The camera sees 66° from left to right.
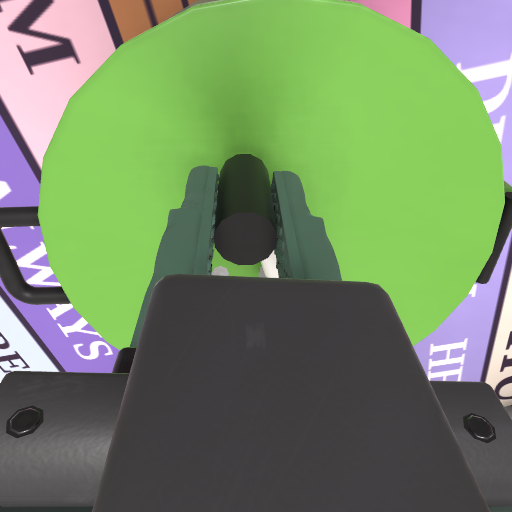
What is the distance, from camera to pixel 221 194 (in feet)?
0.484

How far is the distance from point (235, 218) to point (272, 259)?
75 millimetres

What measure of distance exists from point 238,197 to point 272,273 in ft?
0.254

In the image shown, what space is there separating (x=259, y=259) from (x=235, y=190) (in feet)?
0.086

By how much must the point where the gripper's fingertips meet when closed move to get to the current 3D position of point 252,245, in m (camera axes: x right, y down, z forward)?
(0.004, 0.026, -0.031)

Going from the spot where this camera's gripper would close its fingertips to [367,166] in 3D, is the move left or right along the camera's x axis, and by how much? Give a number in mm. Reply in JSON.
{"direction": "right", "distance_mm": 59}

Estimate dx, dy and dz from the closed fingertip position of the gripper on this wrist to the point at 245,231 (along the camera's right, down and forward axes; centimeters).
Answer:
(0.1, 2.1, -3.4)

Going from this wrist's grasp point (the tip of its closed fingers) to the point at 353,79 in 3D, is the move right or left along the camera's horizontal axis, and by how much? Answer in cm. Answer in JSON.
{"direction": "right", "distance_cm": 4.7}

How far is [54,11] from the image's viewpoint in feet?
0.926

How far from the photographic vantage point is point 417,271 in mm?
231

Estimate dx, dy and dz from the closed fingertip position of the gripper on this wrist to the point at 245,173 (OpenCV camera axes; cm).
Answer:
(0.1, -0.3, -1.3)

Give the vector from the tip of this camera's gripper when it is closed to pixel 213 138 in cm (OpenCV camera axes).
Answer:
(-1.5, -2.5, 1.5)

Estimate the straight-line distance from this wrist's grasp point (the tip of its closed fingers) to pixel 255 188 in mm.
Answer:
24

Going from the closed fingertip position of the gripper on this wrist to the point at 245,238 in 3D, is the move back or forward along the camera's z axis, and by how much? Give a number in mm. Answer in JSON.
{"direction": "back", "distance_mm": 33}

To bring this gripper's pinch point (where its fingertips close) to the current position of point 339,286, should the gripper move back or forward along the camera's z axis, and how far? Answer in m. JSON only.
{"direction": "back", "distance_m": 0.115}

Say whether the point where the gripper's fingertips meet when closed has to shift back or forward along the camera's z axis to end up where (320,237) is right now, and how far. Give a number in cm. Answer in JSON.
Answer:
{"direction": "back", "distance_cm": 4.5}

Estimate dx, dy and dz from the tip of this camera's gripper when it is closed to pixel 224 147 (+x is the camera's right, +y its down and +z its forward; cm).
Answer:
(-1.0, -2.1, 1.7)

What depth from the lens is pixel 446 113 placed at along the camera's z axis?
0.178 m

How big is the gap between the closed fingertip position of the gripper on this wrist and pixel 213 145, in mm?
31

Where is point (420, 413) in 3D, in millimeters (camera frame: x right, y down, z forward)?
(15, 15, 37)
